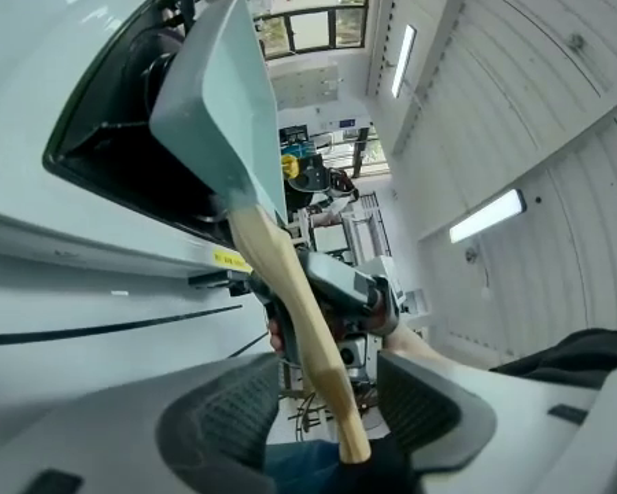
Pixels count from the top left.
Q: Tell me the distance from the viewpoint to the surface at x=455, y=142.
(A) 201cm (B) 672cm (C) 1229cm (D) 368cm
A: (A)
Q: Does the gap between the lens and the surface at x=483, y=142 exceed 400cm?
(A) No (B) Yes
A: (A)
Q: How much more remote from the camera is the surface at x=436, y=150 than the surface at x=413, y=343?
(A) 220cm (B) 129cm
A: (A)
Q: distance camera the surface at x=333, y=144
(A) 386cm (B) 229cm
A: (A)
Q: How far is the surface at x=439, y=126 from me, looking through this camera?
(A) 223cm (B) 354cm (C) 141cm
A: (A)
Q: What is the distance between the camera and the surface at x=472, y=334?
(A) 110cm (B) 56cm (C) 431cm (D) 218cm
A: (D)
